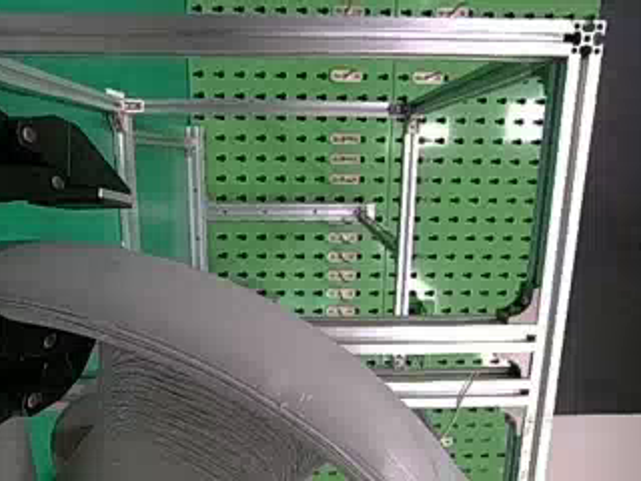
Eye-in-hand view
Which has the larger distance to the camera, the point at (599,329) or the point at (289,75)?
the point at (599,329)

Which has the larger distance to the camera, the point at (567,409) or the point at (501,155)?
the point at (567,409)

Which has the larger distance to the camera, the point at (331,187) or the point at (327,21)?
the point at (331,187)

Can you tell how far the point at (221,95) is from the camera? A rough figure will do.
1054 mm

